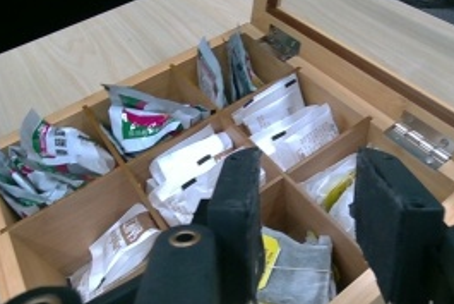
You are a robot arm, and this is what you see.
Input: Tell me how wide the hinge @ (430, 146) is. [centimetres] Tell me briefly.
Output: The span of the hinge @ (430, 146) from edge to edge is 1.9 centimetres.
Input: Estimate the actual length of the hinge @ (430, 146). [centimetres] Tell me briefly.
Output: Based on the photo, the length of the hinge @ (430, 146) is estimated at 3.8 centimetres.
